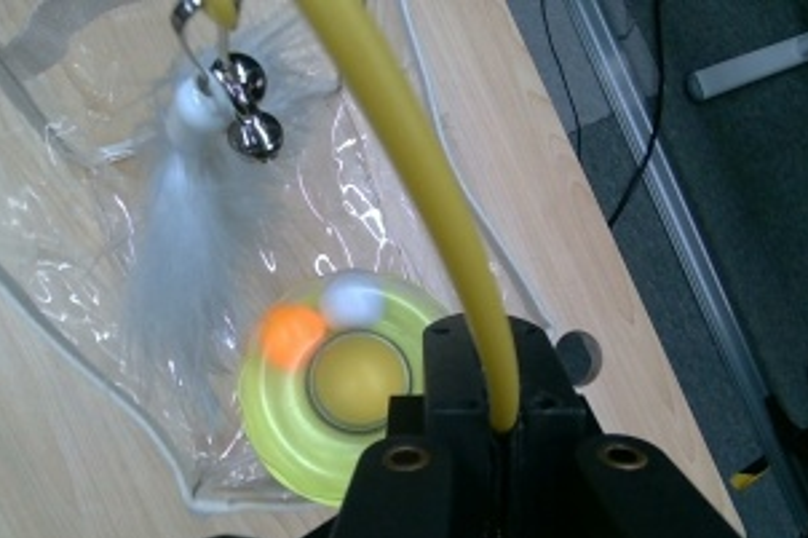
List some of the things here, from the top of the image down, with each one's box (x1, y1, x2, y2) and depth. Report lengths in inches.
1. silver bell: [211, 51, 268, 112]; 16.9 in
2. white ball: [166, 78, 235, 147]; 16.9 in
3. silver bell: [227, 110, 284, 161]; 17.4 in

